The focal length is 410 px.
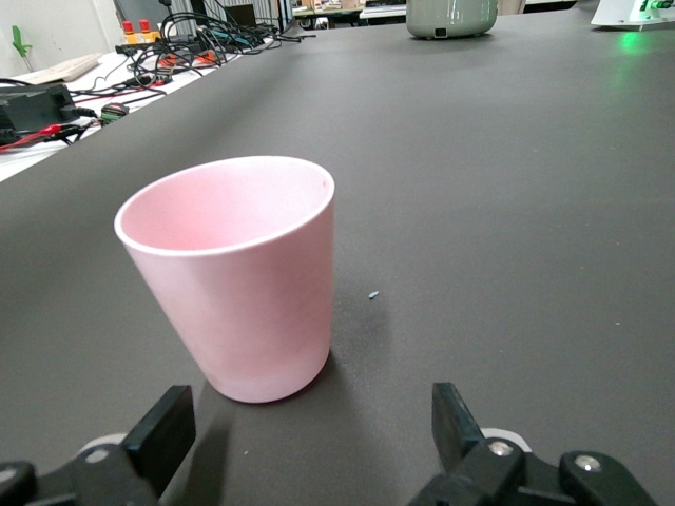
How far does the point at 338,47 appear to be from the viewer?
113.7 cm

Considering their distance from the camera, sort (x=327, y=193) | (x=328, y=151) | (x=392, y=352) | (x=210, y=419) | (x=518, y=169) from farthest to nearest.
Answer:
(x=328, y=151)
(x=518, y=169)
(x=392, y=352)
(x=210, y=419)
(x=327, y=193)

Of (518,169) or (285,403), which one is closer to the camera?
(285,403)

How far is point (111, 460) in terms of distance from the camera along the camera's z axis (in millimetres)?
101

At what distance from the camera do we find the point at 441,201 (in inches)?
11.90

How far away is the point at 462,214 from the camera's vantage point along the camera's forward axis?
0.932 ft

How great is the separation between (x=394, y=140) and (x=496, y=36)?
873 mm

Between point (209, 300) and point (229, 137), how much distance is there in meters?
0.409

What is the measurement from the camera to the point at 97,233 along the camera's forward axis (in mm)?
306

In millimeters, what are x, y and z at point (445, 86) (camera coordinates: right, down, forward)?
(159, -259, 617)

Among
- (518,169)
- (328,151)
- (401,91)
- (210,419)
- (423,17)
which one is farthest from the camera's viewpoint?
(423,17)

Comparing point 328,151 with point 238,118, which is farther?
point 238,118

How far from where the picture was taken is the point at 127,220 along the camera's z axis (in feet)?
0.454

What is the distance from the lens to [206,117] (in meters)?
0.581

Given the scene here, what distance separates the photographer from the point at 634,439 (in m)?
0.139

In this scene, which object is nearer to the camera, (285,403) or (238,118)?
(285,403)

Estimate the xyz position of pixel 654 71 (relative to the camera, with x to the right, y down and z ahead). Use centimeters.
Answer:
(46.1, -27.5, 59.8)

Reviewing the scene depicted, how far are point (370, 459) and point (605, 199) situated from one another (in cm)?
25.1

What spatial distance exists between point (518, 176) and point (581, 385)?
21.1 centimetres

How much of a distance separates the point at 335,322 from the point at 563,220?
170 mm

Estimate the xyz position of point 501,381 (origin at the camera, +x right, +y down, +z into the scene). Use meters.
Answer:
(0.065, 0.050, 0.164)

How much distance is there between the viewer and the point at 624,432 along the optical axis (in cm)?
14.2

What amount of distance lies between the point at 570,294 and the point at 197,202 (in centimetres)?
18.4
